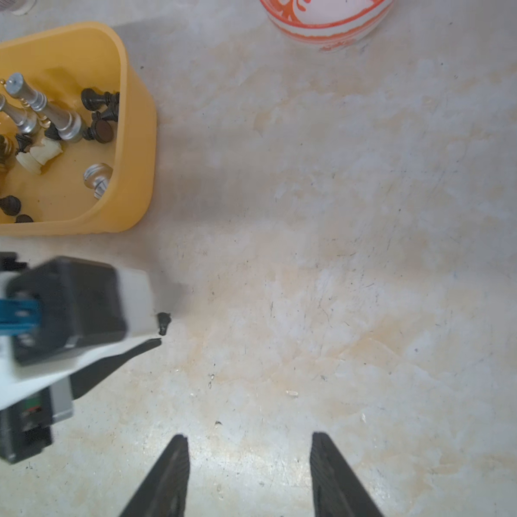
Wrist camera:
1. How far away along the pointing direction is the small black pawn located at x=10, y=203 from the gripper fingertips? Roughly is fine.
approx. 25 cm
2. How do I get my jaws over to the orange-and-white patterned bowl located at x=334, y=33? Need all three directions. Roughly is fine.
right by 6 cm / up by 14 cm / forward by 19 cm
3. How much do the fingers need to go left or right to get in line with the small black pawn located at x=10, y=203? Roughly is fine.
left by 27 cm
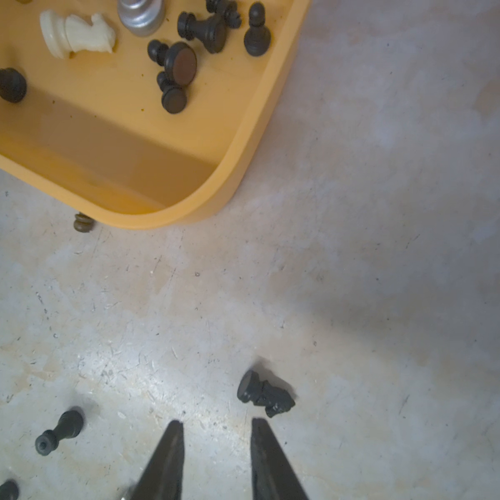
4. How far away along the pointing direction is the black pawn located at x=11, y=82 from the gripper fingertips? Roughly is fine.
approx. 16 cm
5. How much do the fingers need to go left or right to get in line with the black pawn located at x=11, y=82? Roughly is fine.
left by 15 cm
